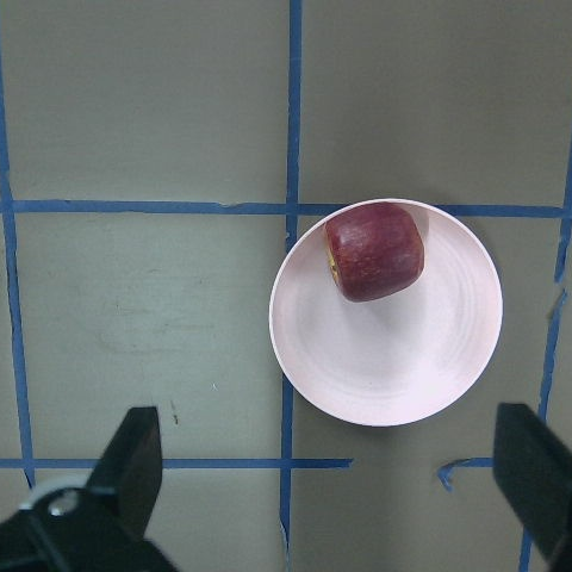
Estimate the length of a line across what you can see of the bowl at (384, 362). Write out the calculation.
Actual size ≈ 19.7 cm
Edge pixels: (269, 312), (502, 312)
Size in the image = 502 - 269 = 233 px
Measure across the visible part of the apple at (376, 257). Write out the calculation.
Actual size ≈ 7.0 cm
Edge pixels: (360, 206), (389, 295)
Size in the image = √((389 - 360)² + (295 - 206)²) = 94 px
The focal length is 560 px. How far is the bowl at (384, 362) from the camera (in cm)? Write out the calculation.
Distance from the camera = focal length · actual size / size in the image = 560 · 19.7 / 233 = 47.3 cm
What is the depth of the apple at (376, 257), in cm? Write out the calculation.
Distance from the camera = focal length · actual size / size in the image = 560 · 7.0 / 94 = 41.7 cm
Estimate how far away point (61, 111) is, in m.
0.455
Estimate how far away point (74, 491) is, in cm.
10.4
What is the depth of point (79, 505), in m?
0.099
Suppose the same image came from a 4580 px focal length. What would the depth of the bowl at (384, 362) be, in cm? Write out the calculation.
Distance from the camera = focal length · actual size / size in the image = 4580 · 19.7 / 233 = 387.2 cm
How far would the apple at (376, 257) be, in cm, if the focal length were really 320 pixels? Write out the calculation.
Distance from the camera = focal length · actual size / size in the image = 320 · 7.0 / 94 = 23.8 cm
